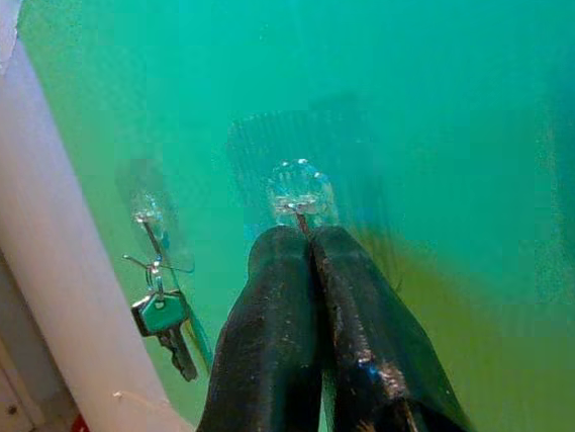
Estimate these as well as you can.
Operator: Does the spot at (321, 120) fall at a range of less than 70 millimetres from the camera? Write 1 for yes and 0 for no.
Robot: 0
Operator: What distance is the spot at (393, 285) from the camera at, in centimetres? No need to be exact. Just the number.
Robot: 11
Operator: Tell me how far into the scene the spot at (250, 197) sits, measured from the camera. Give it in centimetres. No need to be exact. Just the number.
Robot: 13
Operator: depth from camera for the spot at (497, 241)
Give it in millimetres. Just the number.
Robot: 83
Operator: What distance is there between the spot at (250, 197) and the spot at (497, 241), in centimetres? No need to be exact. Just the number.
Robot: 7
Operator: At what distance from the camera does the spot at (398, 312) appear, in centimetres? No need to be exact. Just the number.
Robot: 7
